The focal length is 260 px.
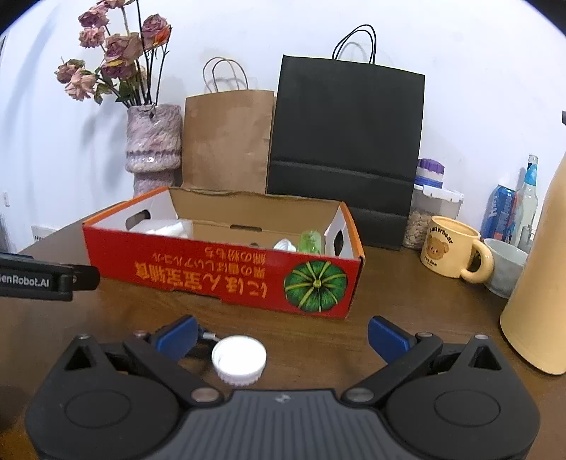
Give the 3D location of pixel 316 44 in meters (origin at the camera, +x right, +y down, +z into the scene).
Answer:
(0.068, -0.443, 0.417)

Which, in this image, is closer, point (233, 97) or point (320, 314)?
point (320, 314)

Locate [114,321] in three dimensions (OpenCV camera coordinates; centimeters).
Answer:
(-16.9, 6.6, 21.8)

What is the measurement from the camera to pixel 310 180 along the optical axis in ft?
1.431

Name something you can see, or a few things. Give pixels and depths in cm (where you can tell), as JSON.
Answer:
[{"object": "tall beige jug", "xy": [541, 293]}, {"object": "yellow bear mug", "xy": [451, 251], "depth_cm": 35.1}, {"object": "green bottle", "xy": [311, 242], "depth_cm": 33.8}, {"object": "white lid", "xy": [238, 358], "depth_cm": 18.4}]

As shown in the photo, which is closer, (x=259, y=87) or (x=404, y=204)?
(x=404, y=204)

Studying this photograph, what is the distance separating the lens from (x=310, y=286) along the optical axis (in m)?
0.245

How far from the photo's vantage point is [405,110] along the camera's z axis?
1.159 feet

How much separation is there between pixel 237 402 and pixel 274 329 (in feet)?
0.630

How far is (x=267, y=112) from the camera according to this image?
455 millimetres

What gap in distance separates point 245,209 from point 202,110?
0.813 ft

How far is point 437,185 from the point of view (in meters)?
0.402

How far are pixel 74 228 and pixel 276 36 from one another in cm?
59.4

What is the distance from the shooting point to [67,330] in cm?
18.9

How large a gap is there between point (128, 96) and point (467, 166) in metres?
0.764

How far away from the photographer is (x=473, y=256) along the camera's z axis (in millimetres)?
350

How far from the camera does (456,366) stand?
6.1cm

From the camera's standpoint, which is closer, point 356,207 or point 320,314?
point 320,314
